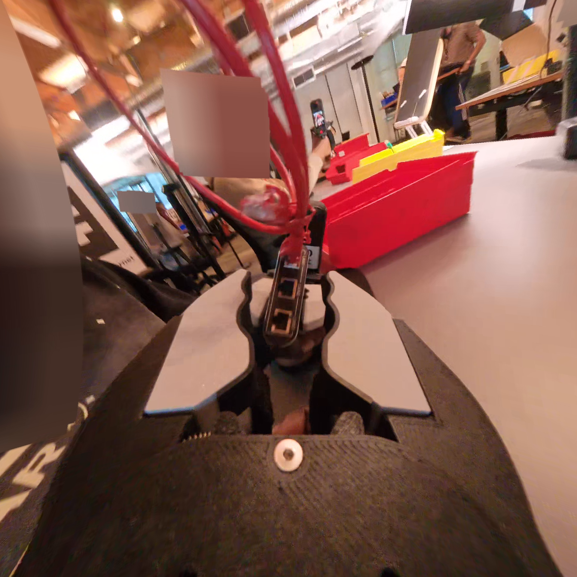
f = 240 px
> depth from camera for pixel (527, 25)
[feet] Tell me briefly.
5.7 feet or so.
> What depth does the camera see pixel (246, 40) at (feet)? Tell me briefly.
It's about 11.5 feet away.
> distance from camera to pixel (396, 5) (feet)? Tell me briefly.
It's roughly 14.9 feet from the lens.
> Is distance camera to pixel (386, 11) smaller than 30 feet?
Yes.
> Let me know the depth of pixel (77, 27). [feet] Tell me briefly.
10.3 feet from the camera.
